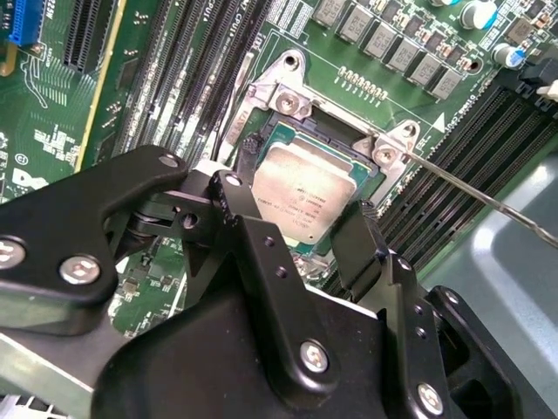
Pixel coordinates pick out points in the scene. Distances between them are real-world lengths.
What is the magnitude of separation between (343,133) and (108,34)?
3.75 inches

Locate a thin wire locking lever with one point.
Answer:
[470,189]

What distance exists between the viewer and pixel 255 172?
143 mm

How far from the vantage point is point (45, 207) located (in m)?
0.070

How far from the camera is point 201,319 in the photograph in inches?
2.63

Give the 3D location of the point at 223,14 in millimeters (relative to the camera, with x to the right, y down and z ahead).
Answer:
(-19, -66, 118)

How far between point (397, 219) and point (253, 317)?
11.3 cm

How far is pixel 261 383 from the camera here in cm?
6.1

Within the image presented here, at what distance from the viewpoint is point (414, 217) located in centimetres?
16.4

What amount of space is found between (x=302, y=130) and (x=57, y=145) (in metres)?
0.102

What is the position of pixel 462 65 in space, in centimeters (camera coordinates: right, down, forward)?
(7.0, -5.4, 12.9)

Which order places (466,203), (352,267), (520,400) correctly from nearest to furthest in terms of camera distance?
(520,400), (352,267), (466,203)

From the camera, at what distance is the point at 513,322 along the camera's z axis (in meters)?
0.139

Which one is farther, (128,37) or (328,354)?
(128,37)

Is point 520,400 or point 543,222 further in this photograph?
point 543,222

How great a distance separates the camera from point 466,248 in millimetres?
173

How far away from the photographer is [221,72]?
5.02 inches

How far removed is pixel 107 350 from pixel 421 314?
0.078m
